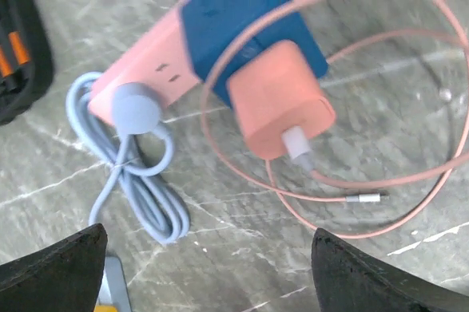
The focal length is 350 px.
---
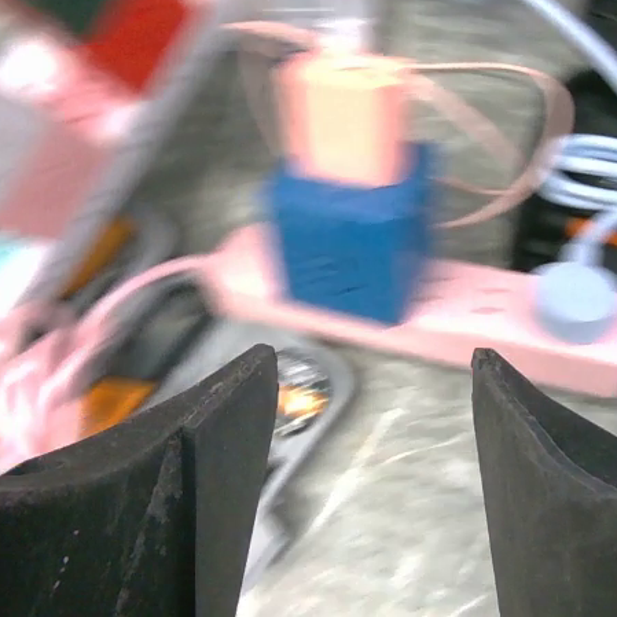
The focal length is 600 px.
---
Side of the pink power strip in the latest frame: right.
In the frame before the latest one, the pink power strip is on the left.
